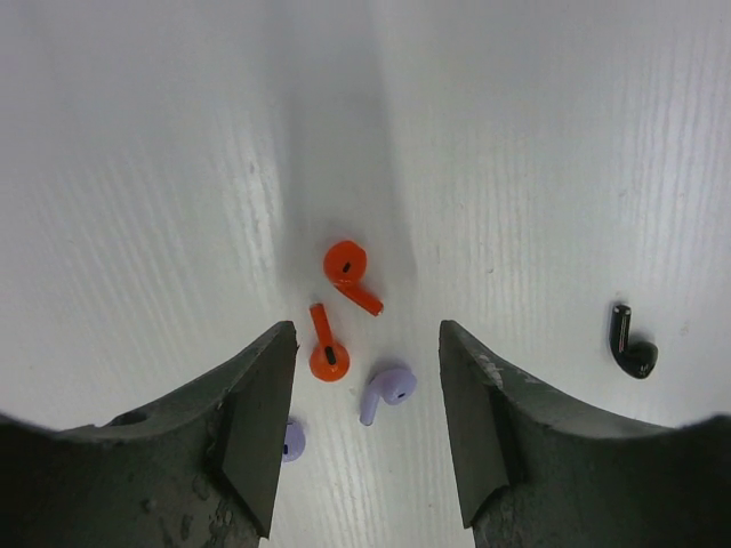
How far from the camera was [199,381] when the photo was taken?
95 millimetres

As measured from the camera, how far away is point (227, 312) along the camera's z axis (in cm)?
17.3

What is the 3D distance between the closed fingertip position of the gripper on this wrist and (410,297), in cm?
3.1

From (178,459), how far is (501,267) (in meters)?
0.14

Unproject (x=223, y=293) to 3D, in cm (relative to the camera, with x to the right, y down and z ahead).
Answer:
(-5.7, 0.8, 17.0)

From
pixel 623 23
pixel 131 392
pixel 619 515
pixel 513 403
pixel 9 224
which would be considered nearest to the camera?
pixel 619 515

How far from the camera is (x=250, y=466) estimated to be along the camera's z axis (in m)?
0.09

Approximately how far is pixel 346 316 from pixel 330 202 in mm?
46

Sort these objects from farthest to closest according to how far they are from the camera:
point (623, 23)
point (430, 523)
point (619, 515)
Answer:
point (430, 523) > point (623, 23) > point (619, 515)

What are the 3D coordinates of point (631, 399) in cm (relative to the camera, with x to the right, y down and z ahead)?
(11.4, 5.6, 19.5)

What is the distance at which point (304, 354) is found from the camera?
0.18m

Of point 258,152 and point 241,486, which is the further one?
point 258,152

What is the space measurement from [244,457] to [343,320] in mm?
90

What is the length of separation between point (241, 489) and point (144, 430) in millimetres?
29

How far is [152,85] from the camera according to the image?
0.460 feet

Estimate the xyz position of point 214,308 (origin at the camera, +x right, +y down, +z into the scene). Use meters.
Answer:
(-0.061, 0.014, 0.172)

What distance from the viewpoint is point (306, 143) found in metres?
0.15

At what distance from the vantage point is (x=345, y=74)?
14.1cm

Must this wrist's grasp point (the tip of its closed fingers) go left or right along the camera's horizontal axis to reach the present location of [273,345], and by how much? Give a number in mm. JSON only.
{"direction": "left", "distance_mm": 24}

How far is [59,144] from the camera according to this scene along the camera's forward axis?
147 mm

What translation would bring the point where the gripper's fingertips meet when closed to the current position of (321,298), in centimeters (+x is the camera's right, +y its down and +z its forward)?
(-1.7, -0.9, 2.2)

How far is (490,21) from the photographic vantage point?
5.34 inches

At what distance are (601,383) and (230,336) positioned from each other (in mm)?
158

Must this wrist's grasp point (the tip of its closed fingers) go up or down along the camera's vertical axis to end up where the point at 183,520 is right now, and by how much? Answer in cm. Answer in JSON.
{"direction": "down", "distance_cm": 1.7}

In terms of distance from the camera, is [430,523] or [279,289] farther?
[430,523]

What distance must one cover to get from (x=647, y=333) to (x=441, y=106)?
0.13 metres

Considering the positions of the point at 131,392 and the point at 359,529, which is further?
the point at 359,529
